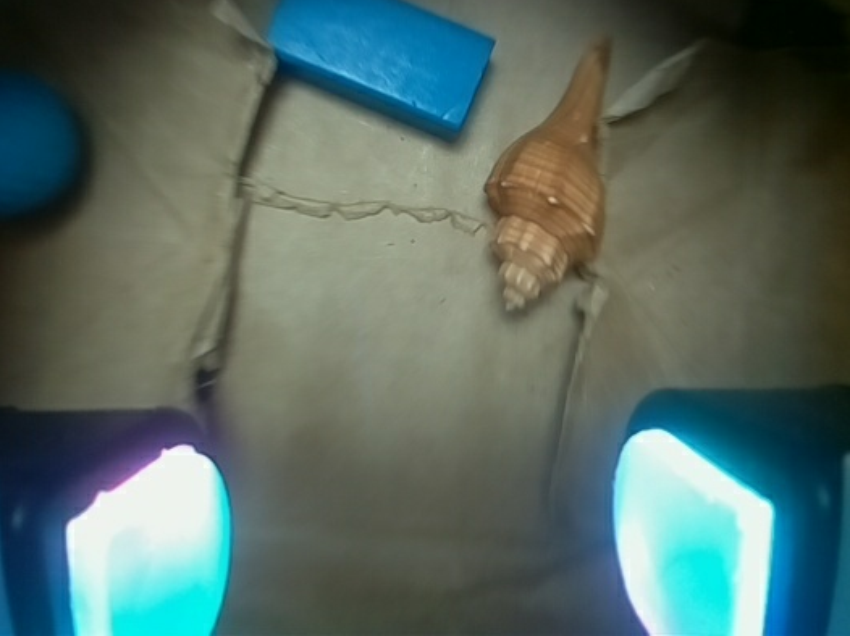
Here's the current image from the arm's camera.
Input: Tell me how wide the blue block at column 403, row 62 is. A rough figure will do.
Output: 0.03 m
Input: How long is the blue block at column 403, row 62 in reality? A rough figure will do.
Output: 0.06 m
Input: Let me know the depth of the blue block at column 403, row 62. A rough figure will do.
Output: 0.15 m
